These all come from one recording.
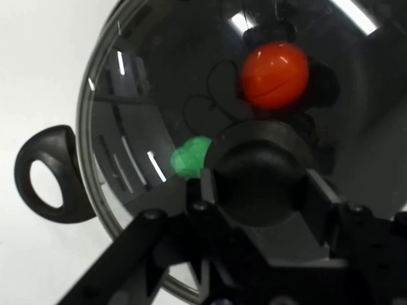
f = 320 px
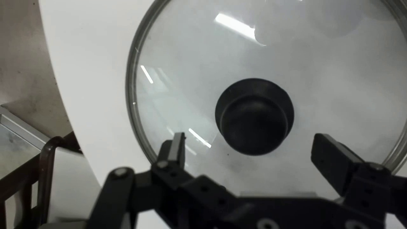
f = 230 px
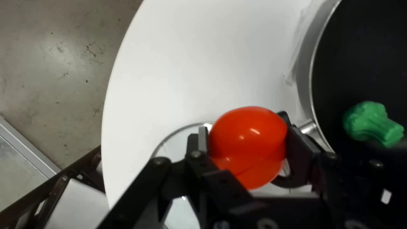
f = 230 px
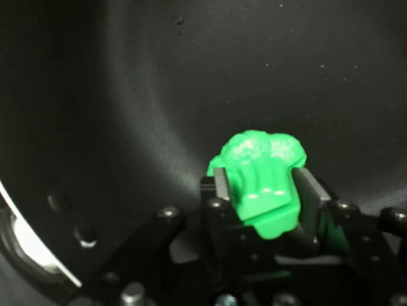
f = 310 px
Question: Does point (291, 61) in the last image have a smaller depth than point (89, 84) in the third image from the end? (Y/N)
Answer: Y

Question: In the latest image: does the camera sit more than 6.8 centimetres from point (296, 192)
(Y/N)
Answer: Y

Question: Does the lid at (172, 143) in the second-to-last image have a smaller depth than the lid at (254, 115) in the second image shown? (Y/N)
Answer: N

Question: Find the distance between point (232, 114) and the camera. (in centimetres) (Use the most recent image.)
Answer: 19.7 centimetres

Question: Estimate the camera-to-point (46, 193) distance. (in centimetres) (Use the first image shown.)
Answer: 38.3 centimetres

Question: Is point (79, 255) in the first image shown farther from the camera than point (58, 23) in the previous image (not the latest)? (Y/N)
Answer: N

